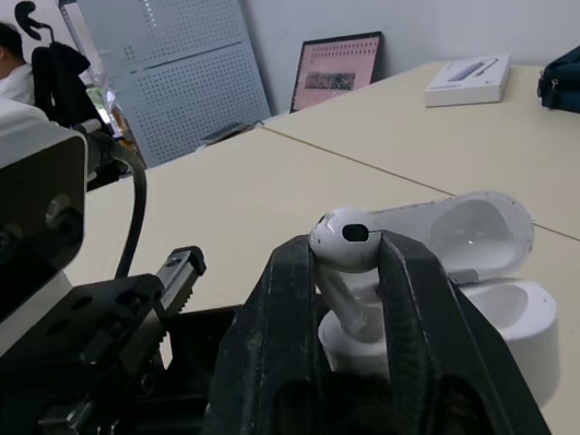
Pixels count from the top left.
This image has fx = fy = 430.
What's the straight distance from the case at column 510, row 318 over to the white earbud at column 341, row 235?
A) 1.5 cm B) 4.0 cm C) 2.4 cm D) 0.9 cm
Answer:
B)
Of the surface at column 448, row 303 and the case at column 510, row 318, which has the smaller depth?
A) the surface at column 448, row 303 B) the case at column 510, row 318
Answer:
A)
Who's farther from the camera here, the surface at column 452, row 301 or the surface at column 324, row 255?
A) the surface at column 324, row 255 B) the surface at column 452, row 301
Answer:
A)
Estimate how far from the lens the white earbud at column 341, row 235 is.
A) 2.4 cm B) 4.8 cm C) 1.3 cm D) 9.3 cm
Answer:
D)
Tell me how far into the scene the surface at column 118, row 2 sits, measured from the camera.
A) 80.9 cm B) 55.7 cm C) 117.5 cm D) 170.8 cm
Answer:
C)
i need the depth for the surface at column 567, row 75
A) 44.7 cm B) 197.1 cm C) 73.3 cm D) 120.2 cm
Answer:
A)
